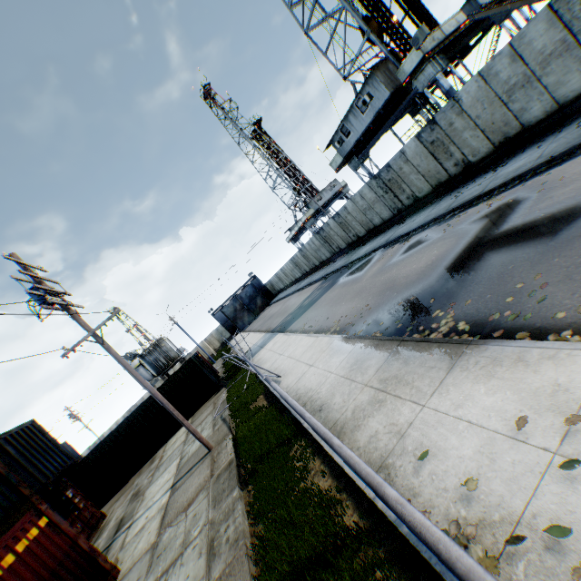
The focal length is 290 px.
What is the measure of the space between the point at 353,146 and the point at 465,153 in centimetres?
1086

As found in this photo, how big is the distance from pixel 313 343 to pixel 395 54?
23919mm

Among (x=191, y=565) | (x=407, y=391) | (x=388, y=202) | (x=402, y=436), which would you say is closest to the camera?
(x=402, y=436)

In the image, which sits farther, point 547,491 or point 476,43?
point 476,43

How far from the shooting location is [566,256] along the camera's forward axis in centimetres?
515

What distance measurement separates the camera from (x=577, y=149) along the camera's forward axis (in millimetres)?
8211

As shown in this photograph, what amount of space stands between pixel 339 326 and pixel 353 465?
1059 cm

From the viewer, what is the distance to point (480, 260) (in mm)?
7344

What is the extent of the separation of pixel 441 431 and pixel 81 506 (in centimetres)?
1834

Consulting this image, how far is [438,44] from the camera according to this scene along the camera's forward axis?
651 inches

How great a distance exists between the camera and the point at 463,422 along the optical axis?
12.5ft

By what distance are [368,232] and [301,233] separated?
35006 mm

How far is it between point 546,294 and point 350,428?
4.05m

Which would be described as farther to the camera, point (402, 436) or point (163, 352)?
point (163, 352)

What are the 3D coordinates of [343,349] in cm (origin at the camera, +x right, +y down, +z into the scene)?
(164, 180, 895)

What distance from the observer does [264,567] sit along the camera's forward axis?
182 inches

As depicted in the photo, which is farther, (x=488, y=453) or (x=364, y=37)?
(x=364, y=37)

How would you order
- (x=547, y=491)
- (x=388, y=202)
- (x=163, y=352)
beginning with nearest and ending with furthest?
(x=547, y=491), (x=388, y=202), (x=163, y=352)

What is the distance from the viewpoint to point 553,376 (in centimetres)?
339

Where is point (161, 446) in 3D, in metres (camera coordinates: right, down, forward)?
(-8.47, 10.20, 19.03)

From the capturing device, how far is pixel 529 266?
5.70 metres

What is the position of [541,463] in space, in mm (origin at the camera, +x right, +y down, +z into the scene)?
(2423, 1670, 2805)

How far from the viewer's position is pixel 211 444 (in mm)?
11312
